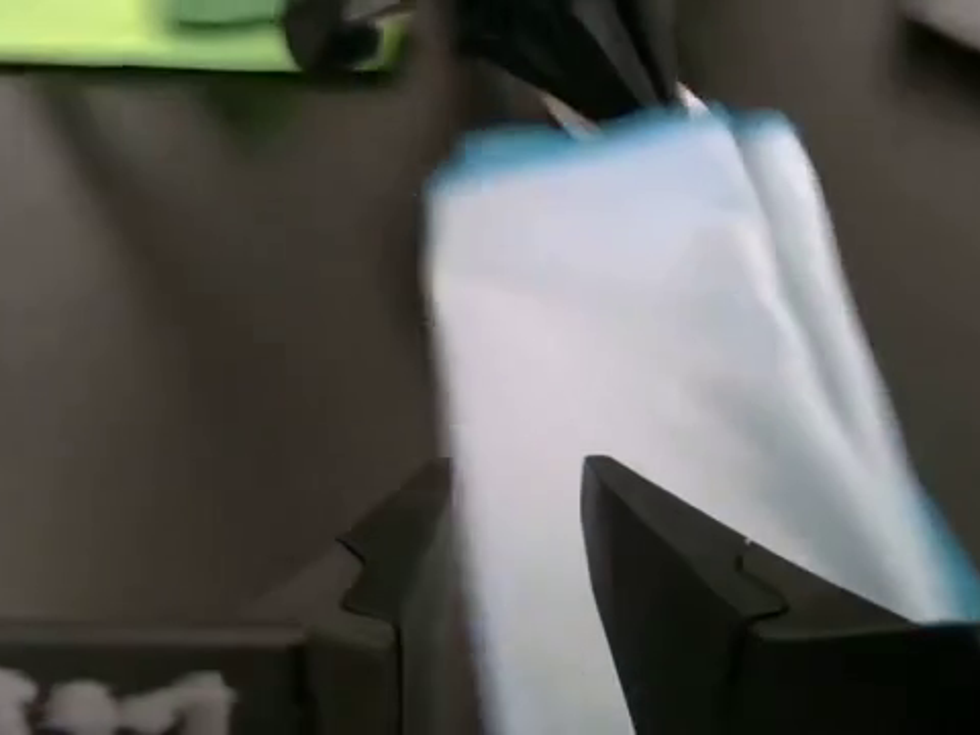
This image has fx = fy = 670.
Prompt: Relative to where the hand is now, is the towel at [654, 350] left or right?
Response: right

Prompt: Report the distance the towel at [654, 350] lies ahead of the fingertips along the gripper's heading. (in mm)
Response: 76

